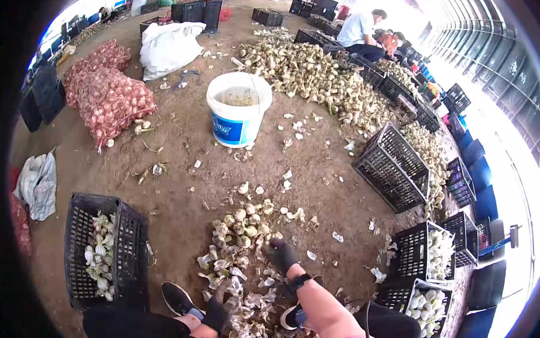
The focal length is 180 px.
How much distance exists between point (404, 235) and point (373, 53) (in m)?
1.91

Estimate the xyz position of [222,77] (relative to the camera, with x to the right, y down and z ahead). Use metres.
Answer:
(-0.203, -0.385, 0.671)

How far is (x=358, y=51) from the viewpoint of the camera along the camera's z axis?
154.8 cm

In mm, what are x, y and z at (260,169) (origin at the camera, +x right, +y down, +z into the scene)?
(-41, 0, 792)

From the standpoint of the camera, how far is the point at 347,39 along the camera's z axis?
4.824 feet

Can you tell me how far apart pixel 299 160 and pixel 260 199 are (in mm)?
282

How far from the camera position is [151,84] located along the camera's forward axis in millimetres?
859

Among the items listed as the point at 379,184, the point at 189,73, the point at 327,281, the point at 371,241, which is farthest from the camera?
the point at 189,73

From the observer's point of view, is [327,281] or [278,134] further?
[278,134]

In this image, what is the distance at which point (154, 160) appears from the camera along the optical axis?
0.68 metres

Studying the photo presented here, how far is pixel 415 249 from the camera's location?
0.57 metres

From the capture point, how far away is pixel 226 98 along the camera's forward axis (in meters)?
0.78

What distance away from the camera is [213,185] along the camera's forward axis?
70.5cm

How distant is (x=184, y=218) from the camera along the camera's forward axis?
61.2 cm

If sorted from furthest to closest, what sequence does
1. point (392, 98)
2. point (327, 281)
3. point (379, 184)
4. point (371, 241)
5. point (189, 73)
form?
point (392, 98), point (189, 73), point (379, 184), point (371, 241), point (327, 281)

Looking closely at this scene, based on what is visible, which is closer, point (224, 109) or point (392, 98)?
point (224, 109)

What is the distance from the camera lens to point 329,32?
212.4 cm

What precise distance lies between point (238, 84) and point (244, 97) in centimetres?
10.1

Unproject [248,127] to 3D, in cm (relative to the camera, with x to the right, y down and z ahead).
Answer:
(-9.0, -16.7, 71.7)

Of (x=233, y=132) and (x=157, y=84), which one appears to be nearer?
(x=233, y=132)

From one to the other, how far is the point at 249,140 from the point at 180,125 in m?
0.37

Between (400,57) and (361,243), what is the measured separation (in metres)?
2.86

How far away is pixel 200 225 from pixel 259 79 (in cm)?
61.7
